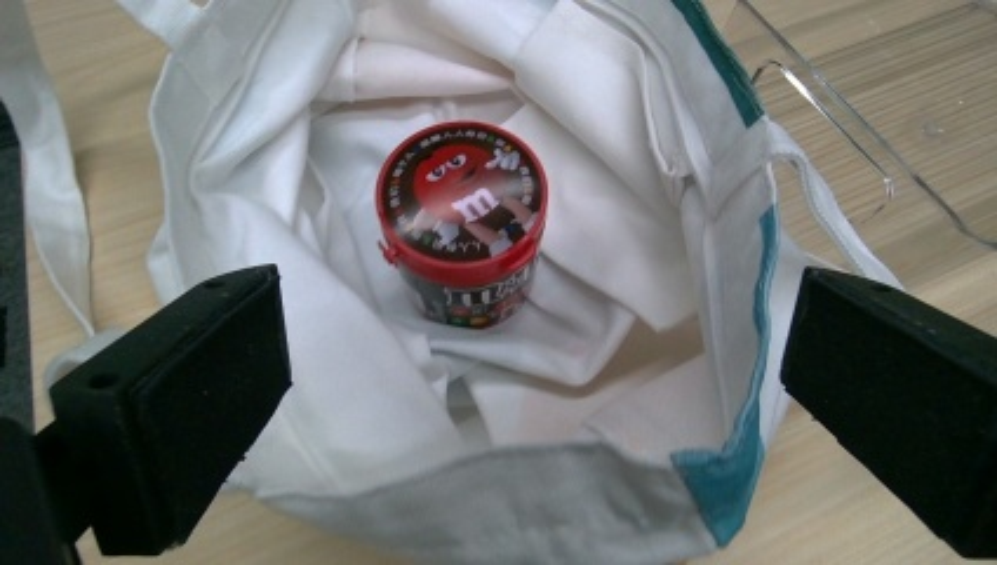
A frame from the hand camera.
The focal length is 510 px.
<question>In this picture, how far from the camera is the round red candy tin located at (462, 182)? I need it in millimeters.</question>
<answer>188 millimeters</answer>
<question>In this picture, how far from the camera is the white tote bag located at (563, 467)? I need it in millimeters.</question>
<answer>129 millimeters</answer>
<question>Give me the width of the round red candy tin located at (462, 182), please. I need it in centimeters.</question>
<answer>5.8 centimeters</answer>
